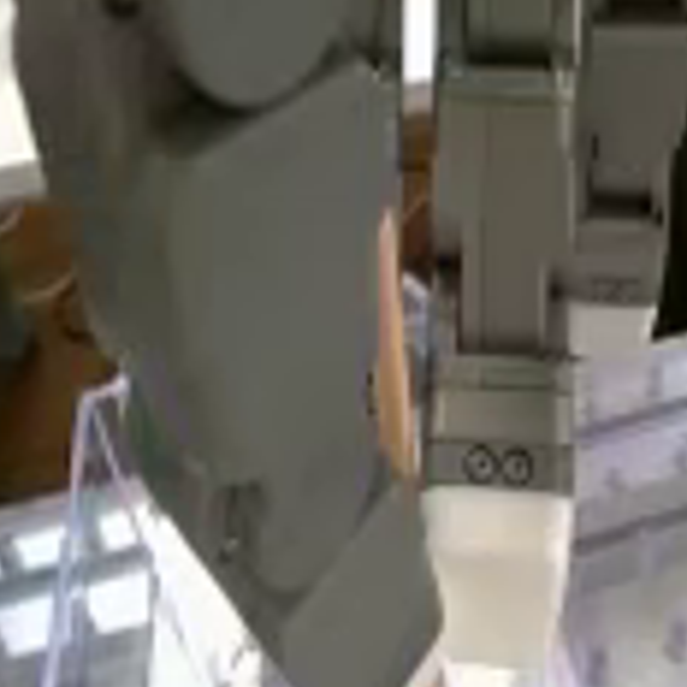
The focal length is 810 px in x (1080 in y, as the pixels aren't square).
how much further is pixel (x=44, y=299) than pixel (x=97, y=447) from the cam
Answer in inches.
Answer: 56.3
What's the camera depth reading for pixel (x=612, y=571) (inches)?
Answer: 9.8
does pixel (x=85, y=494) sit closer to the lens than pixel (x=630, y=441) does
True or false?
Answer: true
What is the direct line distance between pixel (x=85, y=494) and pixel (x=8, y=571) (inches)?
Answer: 3.4
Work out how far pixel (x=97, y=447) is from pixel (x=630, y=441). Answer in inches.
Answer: 6.6
